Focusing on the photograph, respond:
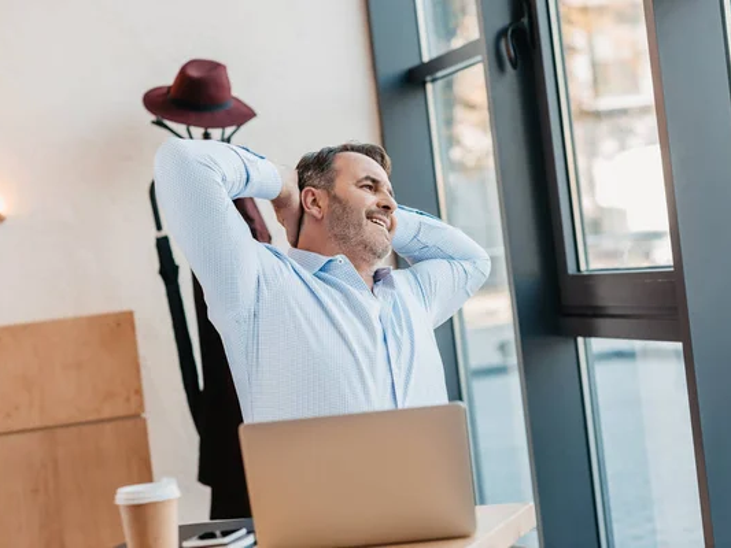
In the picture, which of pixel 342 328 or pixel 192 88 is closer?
pixel 342 328

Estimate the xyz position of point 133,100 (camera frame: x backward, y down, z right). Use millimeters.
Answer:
(-3927, -602, -804)

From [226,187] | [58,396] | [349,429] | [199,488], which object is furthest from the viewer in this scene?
[199,488]

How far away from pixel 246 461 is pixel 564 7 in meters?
2.00

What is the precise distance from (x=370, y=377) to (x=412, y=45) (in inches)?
78.6

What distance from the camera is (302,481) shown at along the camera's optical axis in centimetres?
172

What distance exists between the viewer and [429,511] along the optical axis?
1722 mm

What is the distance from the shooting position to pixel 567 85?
130 inches

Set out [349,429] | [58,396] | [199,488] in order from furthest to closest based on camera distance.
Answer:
[199,488] > [58,396] > [349,429]

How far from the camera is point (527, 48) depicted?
3379 millimetres

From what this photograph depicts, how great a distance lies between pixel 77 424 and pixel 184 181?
3.91 feet

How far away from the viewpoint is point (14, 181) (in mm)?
3775

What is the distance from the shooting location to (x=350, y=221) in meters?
2.72

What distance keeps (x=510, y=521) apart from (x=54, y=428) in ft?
6.24

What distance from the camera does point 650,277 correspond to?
2.88m

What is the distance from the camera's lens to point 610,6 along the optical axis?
9.92 feet

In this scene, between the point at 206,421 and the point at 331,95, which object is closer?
the point at 206,421

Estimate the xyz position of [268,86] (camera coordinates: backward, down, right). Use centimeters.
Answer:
(-411, -68, -35)

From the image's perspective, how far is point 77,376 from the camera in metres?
3.34

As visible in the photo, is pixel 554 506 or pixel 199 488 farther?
pixel 199 488

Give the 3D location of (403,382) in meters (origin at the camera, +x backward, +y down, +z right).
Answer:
(-2.63, 0.25, 0.09)

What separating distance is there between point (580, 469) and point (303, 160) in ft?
4.30

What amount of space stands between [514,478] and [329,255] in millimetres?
1502
